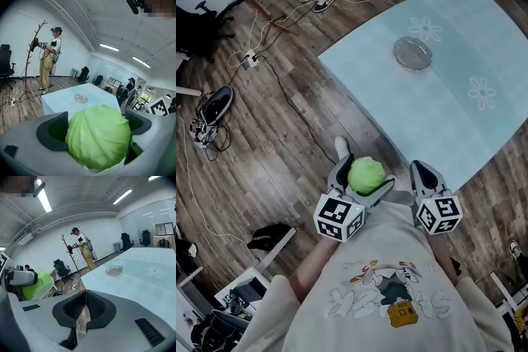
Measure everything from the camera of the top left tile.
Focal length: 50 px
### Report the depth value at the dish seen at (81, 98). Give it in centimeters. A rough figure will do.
58 centimeters

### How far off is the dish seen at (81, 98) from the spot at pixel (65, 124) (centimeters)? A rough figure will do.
50 centimeters

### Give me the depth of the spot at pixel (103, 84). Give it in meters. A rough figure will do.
3.47 meters

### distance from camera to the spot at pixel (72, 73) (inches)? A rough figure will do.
154 inches

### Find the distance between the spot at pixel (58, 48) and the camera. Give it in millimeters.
1038 millimeters

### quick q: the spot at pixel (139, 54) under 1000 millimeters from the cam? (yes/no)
no

